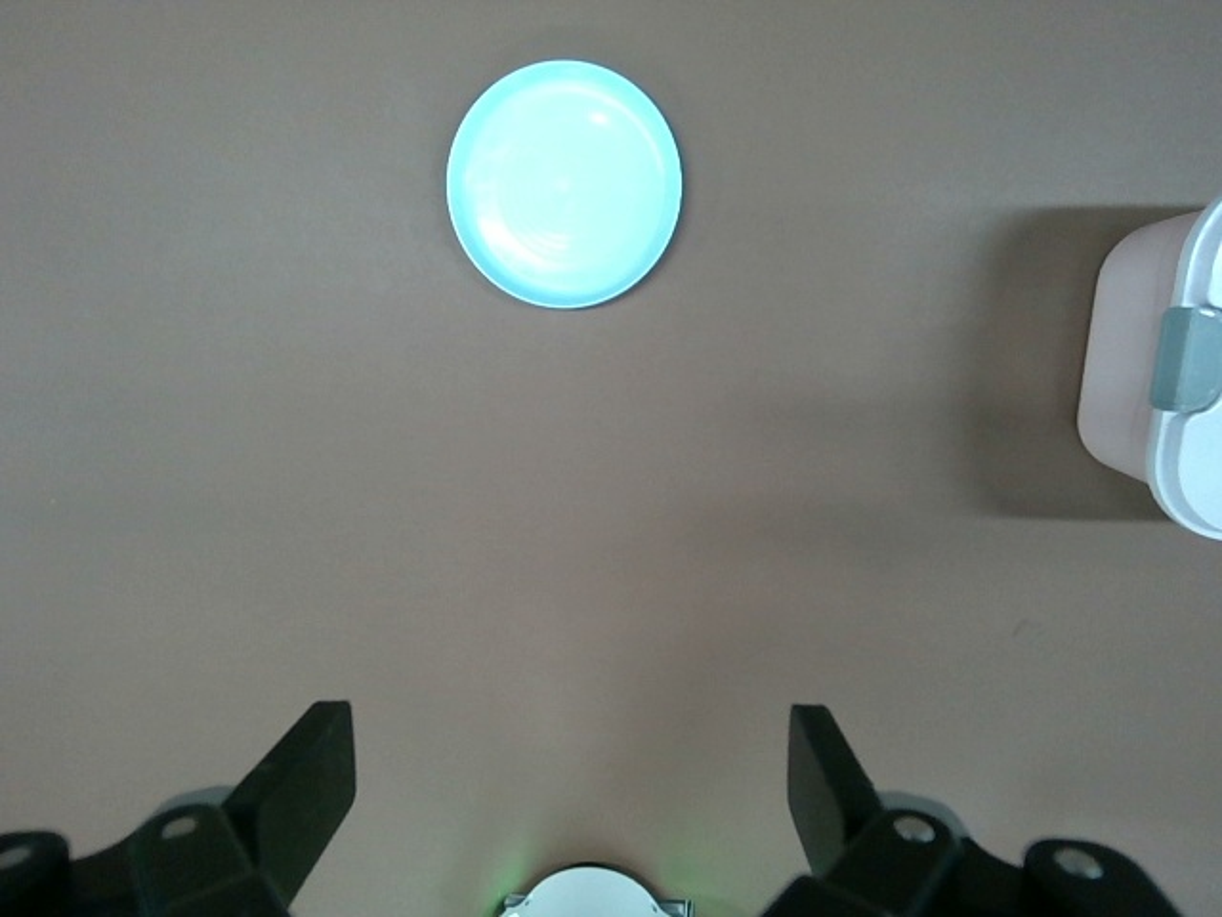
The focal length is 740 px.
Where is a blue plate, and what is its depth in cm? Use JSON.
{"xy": [566, 172], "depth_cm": 58.9}
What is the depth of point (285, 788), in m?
0.12
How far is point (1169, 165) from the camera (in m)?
0.58
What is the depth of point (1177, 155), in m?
0.57
